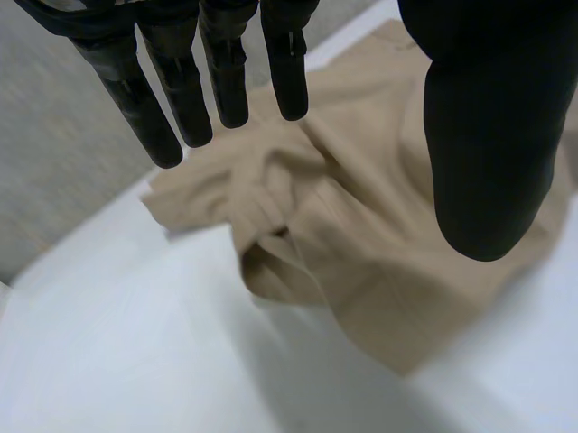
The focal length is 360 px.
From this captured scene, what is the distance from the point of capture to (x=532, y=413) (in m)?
0.151

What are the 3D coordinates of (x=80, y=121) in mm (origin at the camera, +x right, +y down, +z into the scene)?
(-352, -166, 593)

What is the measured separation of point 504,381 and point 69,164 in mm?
675

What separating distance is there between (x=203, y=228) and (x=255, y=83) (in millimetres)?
429

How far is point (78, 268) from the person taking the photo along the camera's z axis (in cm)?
50.3

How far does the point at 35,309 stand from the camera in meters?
0.473

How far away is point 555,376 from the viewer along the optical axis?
157 millimetres

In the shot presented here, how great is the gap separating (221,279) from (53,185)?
46.6 cm

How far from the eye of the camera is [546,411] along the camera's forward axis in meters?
0.150

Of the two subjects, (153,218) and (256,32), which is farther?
(256,32)

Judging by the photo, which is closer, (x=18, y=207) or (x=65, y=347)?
(x=65, y=347)

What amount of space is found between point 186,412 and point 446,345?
170mm

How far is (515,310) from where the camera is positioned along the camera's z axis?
182 mm

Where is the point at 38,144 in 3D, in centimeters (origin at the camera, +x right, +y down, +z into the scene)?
(-41.2, -12.3, 57.6)

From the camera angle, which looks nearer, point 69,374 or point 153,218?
point 69,374

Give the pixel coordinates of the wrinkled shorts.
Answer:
(361, 234)

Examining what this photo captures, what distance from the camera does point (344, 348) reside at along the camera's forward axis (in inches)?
8.32

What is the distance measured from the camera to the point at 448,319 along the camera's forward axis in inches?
7.17
